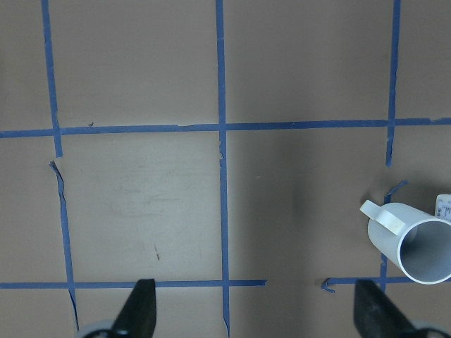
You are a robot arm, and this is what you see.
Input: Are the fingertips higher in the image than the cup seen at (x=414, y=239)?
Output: no
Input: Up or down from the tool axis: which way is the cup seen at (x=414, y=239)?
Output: down
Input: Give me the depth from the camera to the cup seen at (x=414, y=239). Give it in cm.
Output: 47.8 cm
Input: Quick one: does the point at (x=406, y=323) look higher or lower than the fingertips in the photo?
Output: lower
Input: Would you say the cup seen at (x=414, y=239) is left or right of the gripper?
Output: right
